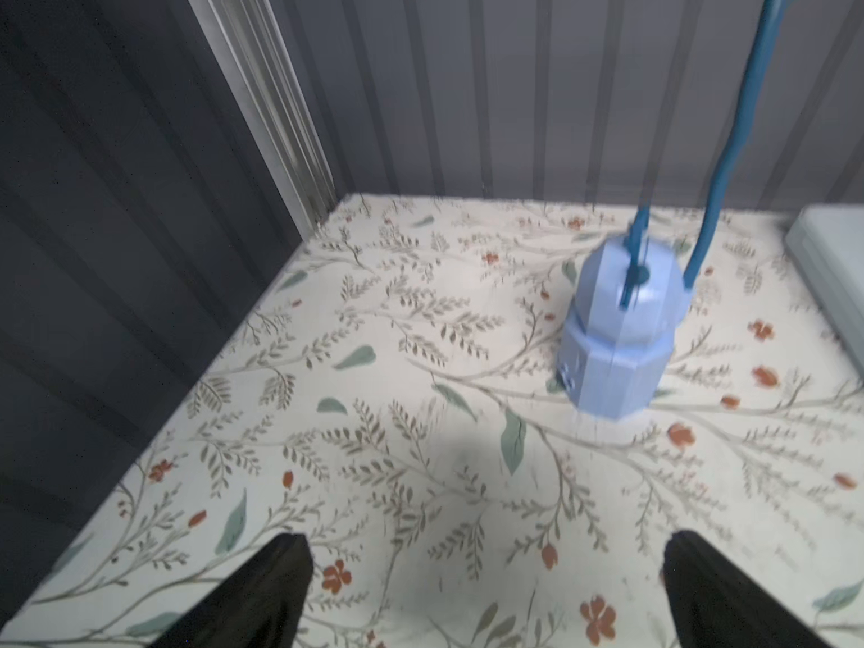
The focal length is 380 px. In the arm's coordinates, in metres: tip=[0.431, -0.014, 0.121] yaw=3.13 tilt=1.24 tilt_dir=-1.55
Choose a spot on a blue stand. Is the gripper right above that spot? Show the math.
Blue stand: at (619, 325)
Going straight down, the gripper lands at: (500, 628)
Gap right in the image ≈ 0.065 m
Gap up in the image ≈ 0.099 m
Image right, in the arm's axes = (cos(yaw), sin(yaw)) = (cos(3.13), sin(3.13)) = (-1.000, 0.012)
Image up, in the arm's axes = (-sin(yaw), cos(yaw)) = (-0.012, -1.000)
Move = gap right × image right + gap up × image up = 0.065 × (-1.000, 0.012) + 0.099 × (-0.012, -1.000) = (-0.066, -0.098) m
Goal = tip + move = (0.431, -0.014) + (-0.066, -0.098) = (0.365, -0.112) m
Length of the move = √((-0.066)² + (-0.098)²) = 0.118 m
Lined up (within 0.02 m)? 0.118 ≥ 0.02, so no
